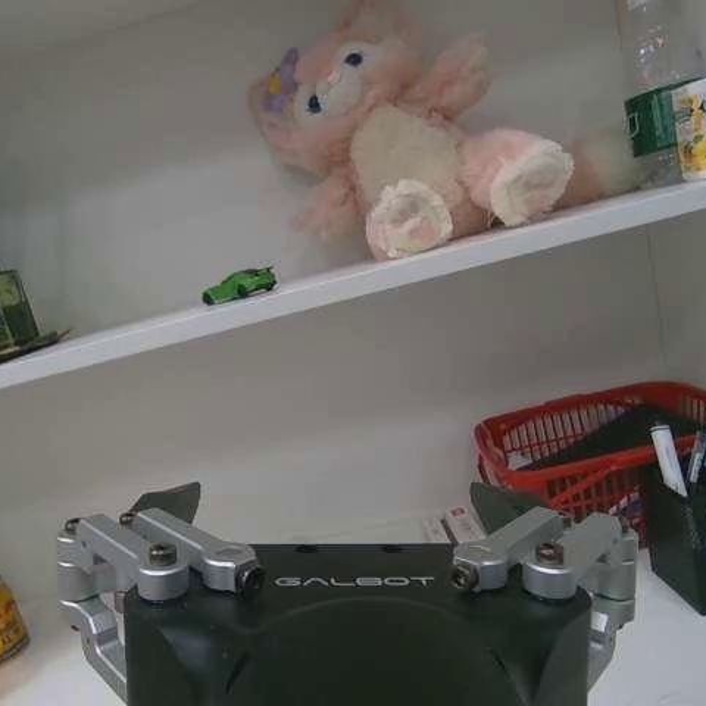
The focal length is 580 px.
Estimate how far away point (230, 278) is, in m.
0.542
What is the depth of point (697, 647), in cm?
45.0
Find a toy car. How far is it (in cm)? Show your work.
Position in the image: (239, 284)
Edge pixels: (202, 296), (276, 275)
Span in pixels = √((276 − 202)² + (296 − 275)²) = 77 px
Physical span ≈ 7.6 cm
Depth = focal length × physical span ÷ span in pixels = 580 × 7.6 ÷ 77 = 57.2 cm
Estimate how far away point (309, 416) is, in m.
0.735
